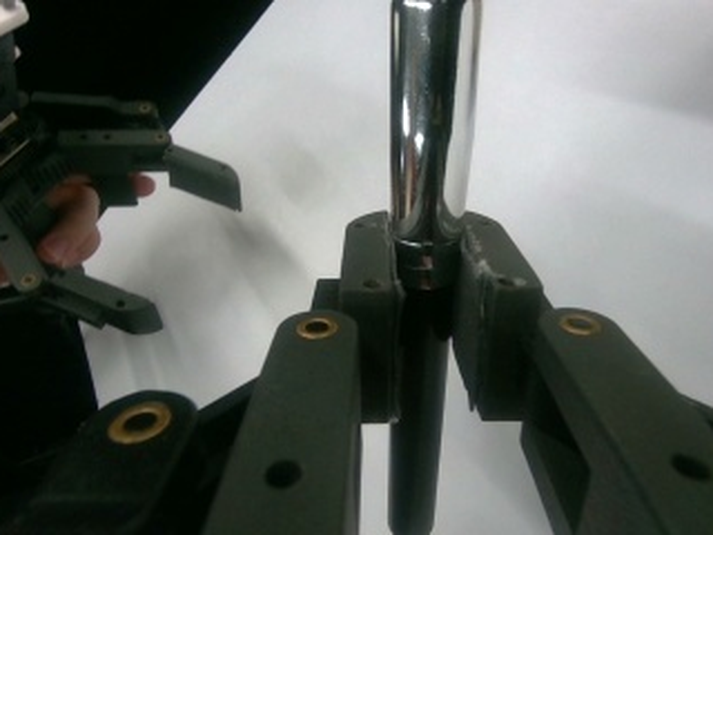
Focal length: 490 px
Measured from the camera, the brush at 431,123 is 7.5 cm away.
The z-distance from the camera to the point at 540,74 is 20.9 cm.
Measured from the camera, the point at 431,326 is 9.5 cm away.
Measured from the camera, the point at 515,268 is 8.1 cm away.
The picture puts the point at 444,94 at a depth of 7.2 cm.
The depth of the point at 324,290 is 9.1 cm.
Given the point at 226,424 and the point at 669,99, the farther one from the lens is the point at 669,99.
